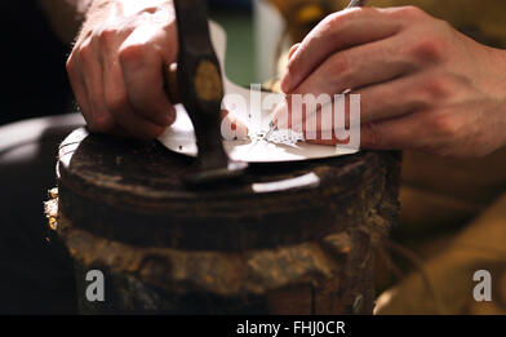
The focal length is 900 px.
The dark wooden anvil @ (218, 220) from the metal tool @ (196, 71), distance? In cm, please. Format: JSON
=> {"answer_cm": 7.9}
